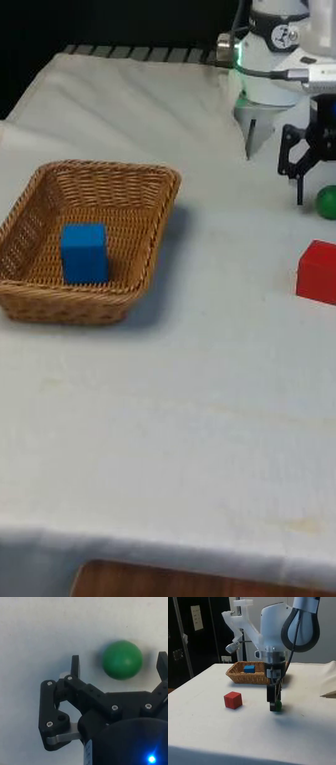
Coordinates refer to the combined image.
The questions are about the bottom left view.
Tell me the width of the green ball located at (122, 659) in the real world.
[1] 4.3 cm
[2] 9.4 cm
1
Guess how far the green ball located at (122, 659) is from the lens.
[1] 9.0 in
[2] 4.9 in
1
